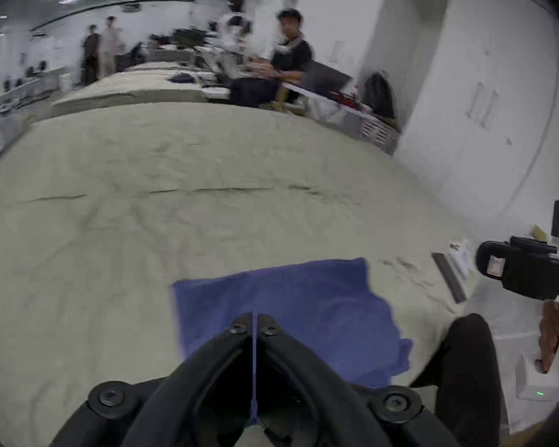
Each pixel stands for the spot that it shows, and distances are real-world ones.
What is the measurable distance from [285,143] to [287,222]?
1.324ft

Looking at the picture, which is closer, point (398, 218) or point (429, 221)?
point (398, 218)

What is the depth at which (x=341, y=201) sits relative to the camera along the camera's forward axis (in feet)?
1.672

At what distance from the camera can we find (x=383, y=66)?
1491mm

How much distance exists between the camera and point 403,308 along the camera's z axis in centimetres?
32.2

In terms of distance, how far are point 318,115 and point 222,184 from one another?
145.6cm

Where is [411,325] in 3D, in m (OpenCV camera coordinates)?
(0.249, 0.185, 0.301)

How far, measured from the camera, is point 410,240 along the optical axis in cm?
49.1

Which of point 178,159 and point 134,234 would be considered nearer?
point 134,234

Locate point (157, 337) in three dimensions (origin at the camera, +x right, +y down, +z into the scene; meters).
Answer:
(-0.135, 0.131, 0.180)

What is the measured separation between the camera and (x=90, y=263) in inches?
7.87

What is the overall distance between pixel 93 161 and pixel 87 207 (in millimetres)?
179

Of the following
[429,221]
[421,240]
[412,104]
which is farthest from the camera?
[412,104]

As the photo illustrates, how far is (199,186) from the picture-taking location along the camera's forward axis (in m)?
0.384

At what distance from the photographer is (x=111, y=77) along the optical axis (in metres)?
1.360

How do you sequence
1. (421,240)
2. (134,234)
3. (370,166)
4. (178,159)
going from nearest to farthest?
(134,234) < (178,159) < (421,240) < (370,166)

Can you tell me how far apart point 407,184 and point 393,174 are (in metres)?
0.085

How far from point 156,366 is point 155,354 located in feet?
0.044

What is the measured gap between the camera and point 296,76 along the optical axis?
1317mm

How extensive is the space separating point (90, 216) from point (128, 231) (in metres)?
0.088

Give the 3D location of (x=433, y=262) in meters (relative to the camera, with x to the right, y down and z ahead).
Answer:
(0.427, 0.106, 0.459)

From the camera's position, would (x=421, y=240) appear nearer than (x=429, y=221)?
Yes

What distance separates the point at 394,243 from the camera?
1.491 feet
